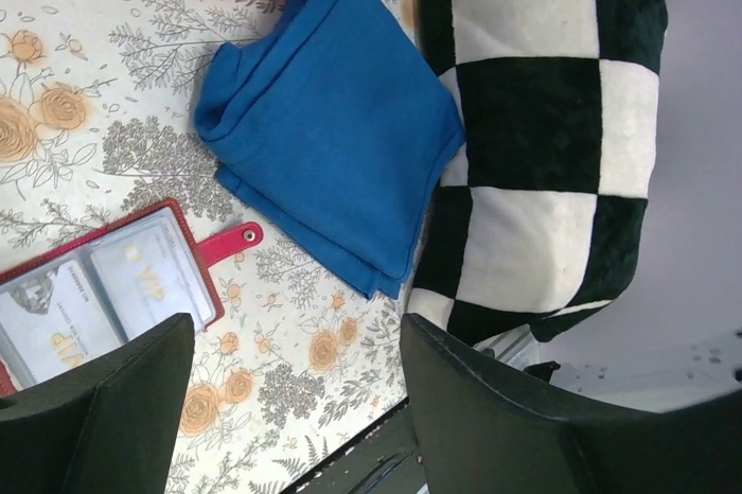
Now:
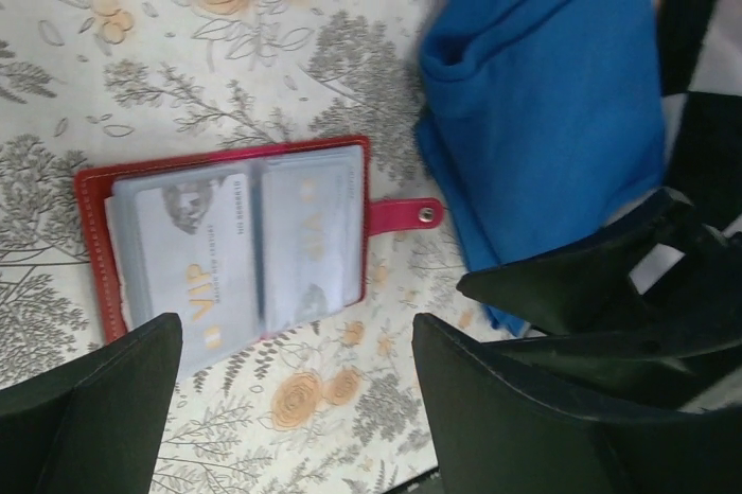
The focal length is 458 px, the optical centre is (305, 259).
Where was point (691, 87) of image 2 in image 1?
[457, 61]
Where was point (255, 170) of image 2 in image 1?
[84, 253]
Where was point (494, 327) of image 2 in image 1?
[368, 298]
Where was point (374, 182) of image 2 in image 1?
[196, 227]
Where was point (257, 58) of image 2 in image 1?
[58, 178]
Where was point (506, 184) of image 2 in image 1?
[308, 191]
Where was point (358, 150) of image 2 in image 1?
[168, 210]
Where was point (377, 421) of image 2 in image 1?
[286, 405]
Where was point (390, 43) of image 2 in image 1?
[167, 127]
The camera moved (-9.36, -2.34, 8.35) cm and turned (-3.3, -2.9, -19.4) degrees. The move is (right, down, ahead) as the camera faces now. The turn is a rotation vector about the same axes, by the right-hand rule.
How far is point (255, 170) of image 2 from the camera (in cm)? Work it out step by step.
Same point in image 1: (84, 253)
Lens distortion: small
With the camera's turn undone = (84, 253) rotated by (3.3, 2.9, 19.4) degrees = (129, 159)
Shift in x = 129 - 255 = -126 px
Pixels from centre = 129 - 305 = -176 px
Depth = (focal length * move right - pixels from centre * move ahead) / shift = (458 * (-9.36) - (-176) * 8.35) / (-126) = (-4286.88 - (-1469.6)) / (-126) = -2817.28 / (-126) = 22.4 cm
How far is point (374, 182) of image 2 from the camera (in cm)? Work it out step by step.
Same point in image 1: (196, 227)
Lens distortion: small
With the camera's turn undone = (196, 227) rotated by (3.3, 2.9, 19.4) degrees = (240, 171)
Shift in x = 240 - 374 = -134 px
Pixels from centre = 240 - 305 = -65 px
Depth = (focal length * move right - pixels from centre * move ahead) / shift = (458 * (-9.36) - (-65) * 8.35) / (-134) = (-4286.88 - (-542.75)) / (-134) = -3744.13 / (-134) = 27.9 cm
